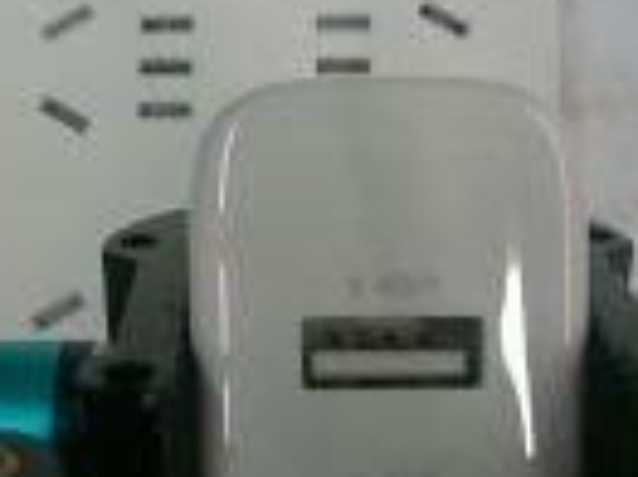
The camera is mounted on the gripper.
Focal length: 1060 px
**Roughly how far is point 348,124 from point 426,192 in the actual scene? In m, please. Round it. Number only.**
0.01

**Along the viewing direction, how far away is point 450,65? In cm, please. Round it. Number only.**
15

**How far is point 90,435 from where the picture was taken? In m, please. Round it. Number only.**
0.08

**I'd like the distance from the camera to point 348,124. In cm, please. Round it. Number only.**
10

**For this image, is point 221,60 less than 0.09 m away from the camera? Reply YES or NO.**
NO

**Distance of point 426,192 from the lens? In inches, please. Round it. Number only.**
4

